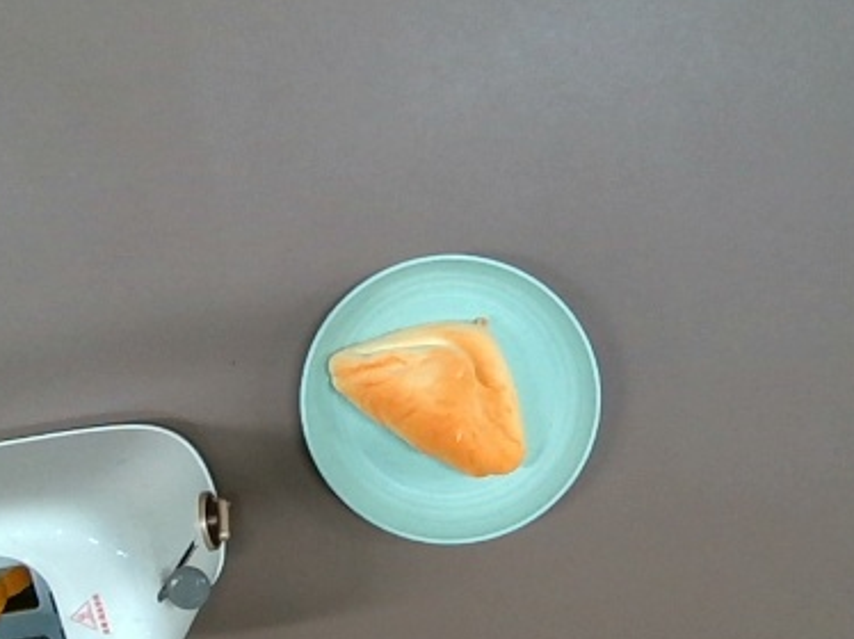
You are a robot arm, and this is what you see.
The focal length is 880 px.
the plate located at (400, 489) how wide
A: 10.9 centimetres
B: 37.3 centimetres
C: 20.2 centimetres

C

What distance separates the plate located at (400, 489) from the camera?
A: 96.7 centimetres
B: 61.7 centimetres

B

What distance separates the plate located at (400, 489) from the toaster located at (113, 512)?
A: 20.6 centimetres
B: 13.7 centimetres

A

